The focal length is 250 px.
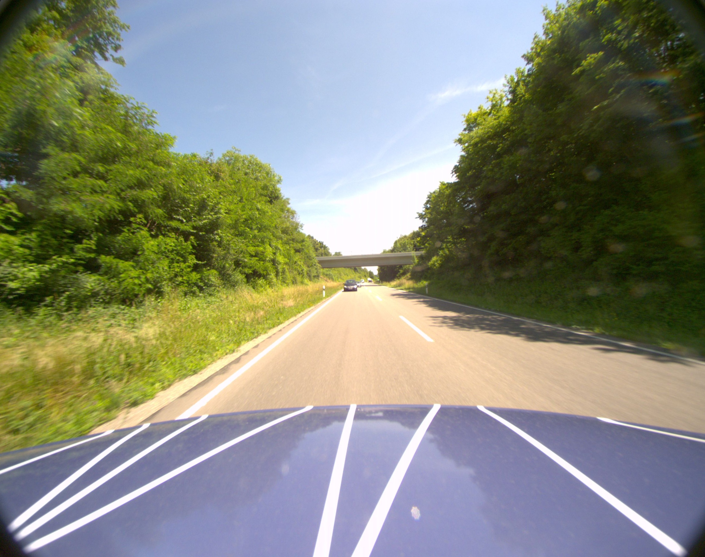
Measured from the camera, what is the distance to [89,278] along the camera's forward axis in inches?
298

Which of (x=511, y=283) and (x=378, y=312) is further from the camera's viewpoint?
(x=511, y=283)

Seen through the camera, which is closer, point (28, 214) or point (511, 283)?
point (28, 214)

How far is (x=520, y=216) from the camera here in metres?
16.1

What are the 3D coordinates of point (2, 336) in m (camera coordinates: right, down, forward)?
(-6.83, 1.08, 4.82)

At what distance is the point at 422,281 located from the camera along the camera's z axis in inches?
1525

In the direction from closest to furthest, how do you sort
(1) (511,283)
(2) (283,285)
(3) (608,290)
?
1. (3) (608,290)
2. (1) (511,283)
3. (2) (283,285)

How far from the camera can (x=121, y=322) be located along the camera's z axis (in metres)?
6.70

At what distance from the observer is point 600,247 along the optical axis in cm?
1125

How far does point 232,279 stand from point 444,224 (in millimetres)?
26599

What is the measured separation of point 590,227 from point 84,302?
19567mm

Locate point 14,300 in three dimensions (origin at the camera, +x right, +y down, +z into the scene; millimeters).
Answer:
(-7785, 450, 5678)

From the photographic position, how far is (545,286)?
1313cm

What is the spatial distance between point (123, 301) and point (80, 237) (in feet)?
7.41

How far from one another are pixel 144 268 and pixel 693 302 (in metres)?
17.5

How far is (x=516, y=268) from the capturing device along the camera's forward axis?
20000 millimetres

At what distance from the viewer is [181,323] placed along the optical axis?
6741mm

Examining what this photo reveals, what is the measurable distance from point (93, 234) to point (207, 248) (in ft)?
15.3

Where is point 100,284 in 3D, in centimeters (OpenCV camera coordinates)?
(-734, 10, 716)

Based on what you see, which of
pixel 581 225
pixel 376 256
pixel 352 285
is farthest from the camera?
pixel 376 256

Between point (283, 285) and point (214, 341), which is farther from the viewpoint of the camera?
point (283, 285)

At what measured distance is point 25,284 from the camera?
530 cm

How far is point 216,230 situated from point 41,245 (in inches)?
360
